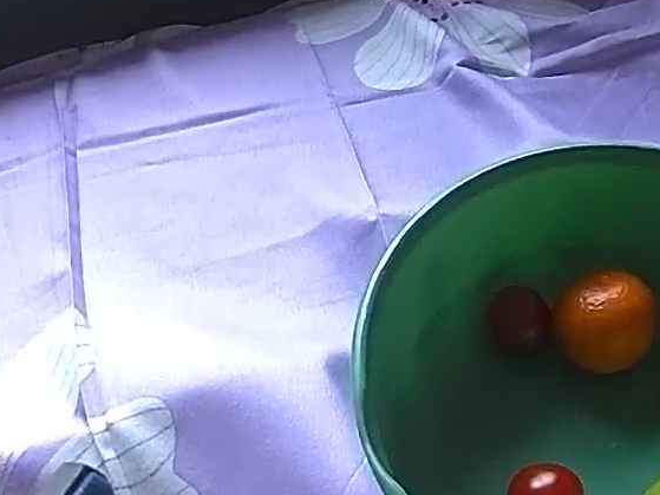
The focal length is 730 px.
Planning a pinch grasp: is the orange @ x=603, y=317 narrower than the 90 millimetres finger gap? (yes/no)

Yes.

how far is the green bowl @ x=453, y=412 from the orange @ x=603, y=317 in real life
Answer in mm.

72 millimetres.

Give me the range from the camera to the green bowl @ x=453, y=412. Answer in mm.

293 millimetres.

